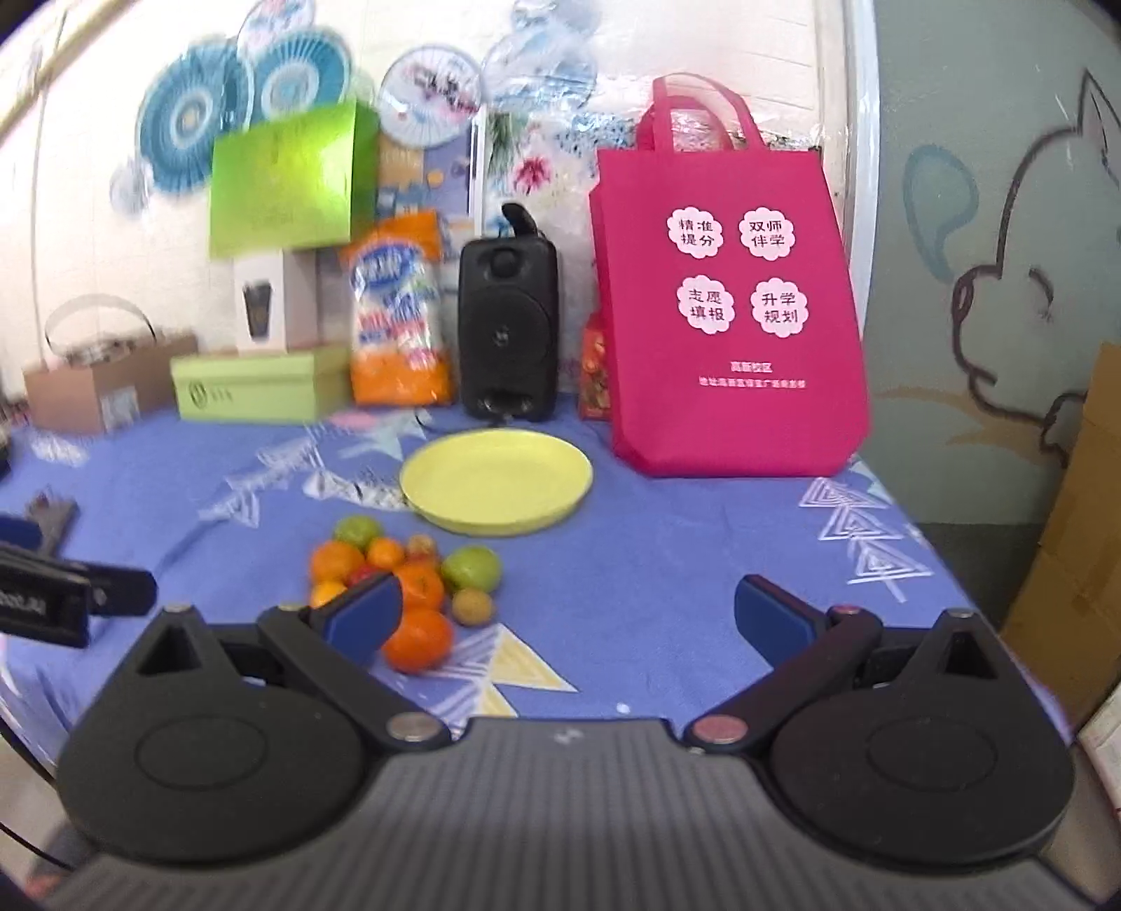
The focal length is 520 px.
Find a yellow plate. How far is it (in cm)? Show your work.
Position in the image: (504, 482)
Edges: (402, 487), (591, 478)
Apparent span = √((591 - 402)² + (487 - 478)²) = 189 px
Physical span ≈ 18.1 cm
Distance from the camera = focal length · physical span / apparent span = 520 · 18.1 / 189 = 49.8 cm
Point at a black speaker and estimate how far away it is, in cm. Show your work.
Position in the image: (508, 276)
Edges: (458, 312), (558, 312)
Apparent span = 558 - 458 = 100 px
Physical span ≈ 12.4 cm
Distance from the camera = focal length · physical span / apparent span = 520 · 12.4 / 100 = 64.5 cm
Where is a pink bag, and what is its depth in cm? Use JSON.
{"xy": [726, 292], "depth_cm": 55.9}
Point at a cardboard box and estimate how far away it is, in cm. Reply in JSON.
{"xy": [298, 181], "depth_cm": 59.5}
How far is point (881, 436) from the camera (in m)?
0.75
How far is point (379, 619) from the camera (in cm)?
10.7
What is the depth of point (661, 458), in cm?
51.6
